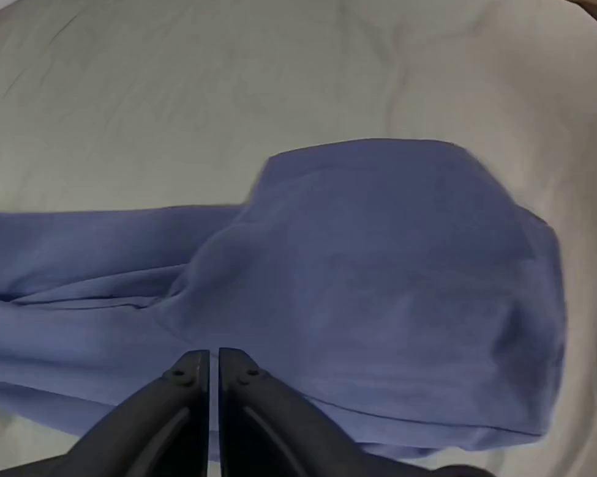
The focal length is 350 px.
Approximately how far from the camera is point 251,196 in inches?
9.24

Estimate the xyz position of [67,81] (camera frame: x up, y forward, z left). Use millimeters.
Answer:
(206, 348, 291)

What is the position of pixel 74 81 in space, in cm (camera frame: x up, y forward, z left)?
(20.1, 34.5, 27.6)

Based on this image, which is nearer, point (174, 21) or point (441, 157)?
point (441, 157)

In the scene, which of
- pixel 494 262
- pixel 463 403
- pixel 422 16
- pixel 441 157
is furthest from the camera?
pixel 422 16

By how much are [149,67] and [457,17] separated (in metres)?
0.38

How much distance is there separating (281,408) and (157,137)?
0.888 feet

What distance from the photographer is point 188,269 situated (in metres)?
0.21

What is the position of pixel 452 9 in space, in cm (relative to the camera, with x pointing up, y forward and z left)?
(27.1, 35.2, -21.0)

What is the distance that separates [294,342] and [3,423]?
0.23m

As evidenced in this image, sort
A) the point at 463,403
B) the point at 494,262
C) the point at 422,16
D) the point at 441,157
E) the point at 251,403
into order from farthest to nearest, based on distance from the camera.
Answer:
1. the point at 422,16
2. the point at 441,157
3. the point at 494,262
4. the point at 463,403
5. the point at 251,403

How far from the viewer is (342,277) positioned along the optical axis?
19.6cm

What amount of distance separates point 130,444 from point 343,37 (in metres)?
0.38

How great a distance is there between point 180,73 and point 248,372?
33.1cm

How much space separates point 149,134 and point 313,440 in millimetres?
290

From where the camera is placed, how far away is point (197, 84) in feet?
1.02

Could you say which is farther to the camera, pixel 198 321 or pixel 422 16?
pixel 422 16

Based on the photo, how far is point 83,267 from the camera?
0.688 ft

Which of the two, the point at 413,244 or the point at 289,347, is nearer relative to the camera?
the point at 289,347

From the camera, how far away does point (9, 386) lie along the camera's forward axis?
0.596 ft

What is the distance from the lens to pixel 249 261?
205 millimetres

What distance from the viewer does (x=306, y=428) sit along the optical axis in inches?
2.80

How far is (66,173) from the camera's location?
0.889ft
